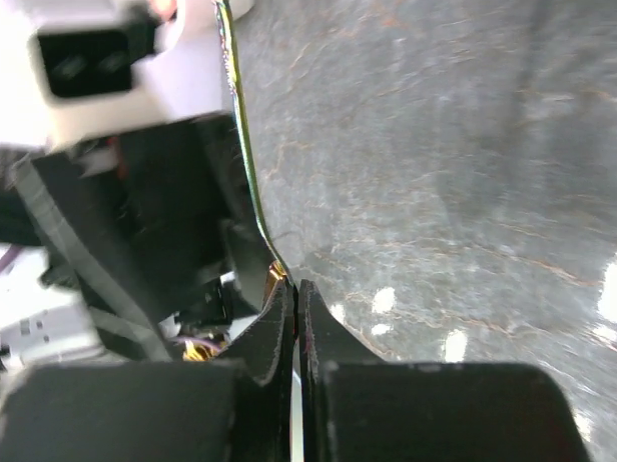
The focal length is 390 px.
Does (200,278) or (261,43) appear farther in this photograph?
(261,43)

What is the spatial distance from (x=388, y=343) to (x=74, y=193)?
28.1 cm

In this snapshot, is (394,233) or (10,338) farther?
(10,338)

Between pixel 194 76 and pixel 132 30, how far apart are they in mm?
619

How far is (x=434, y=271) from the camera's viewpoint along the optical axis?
0.29 meters

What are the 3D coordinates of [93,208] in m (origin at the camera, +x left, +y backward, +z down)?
(0.091, -0.164, -0.010)

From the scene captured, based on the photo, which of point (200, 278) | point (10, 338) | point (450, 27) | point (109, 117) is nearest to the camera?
point (109, 117)

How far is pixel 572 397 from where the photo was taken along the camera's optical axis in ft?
0.68

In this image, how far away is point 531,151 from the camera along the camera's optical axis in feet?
0.69

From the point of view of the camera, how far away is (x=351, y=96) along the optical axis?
35.0 cm

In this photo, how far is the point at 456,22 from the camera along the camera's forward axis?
0.787 feet

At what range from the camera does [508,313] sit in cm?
23.5

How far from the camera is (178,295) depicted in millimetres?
207

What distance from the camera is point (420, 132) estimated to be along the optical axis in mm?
280

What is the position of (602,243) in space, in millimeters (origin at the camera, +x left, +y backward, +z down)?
(-138, -184, 6)

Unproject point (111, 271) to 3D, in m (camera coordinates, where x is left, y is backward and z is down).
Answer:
(0.082, -0.160, 0.017)

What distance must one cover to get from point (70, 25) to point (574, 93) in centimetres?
22.5

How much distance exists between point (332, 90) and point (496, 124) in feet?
0.62

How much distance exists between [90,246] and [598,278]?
0.758 feet

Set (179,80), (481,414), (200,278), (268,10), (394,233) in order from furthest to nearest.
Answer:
1. (179,80)
2. (268,10)
3. (394,233)
4. (200,278)
5. (481,414)

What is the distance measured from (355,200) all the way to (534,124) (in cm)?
18.0

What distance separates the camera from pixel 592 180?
0.605 ft

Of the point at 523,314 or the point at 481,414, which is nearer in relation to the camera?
the point at 481,414
